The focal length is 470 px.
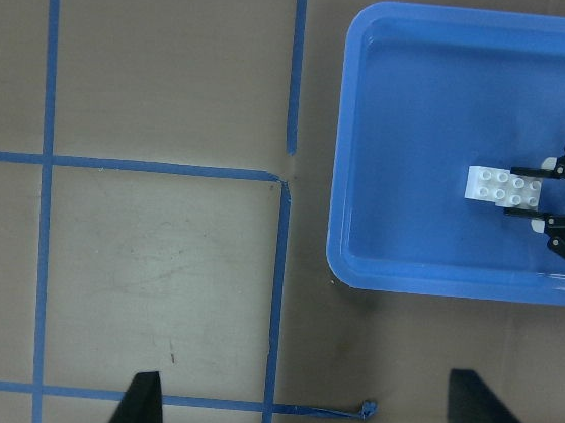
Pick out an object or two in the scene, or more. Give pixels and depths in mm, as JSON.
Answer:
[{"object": "tray", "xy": [349, 165], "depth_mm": 441}, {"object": "blocks", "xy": [503, 188], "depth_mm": 455}]

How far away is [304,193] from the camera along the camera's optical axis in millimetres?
474

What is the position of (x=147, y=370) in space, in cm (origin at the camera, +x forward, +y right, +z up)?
(48.8, -14.1, -16.6)

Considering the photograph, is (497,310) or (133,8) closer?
(133,8)

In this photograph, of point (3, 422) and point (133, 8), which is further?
point (3, 422)

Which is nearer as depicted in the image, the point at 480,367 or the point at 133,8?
the point at 133,8

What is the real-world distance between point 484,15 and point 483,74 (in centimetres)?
5.8

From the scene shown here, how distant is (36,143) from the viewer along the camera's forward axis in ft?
1.526

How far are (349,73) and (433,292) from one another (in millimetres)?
222

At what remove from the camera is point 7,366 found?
1.593ft

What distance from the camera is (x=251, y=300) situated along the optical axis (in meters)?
0.483

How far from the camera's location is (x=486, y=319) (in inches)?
19.21

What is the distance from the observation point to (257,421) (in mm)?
495

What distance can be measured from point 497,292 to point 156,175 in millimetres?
352

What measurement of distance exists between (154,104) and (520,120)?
364mm

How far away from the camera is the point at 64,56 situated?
1.501ft

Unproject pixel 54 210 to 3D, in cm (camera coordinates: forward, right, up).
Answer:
(47.1, -23.2, 0.1)

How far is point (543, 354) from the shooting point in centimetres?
49.2
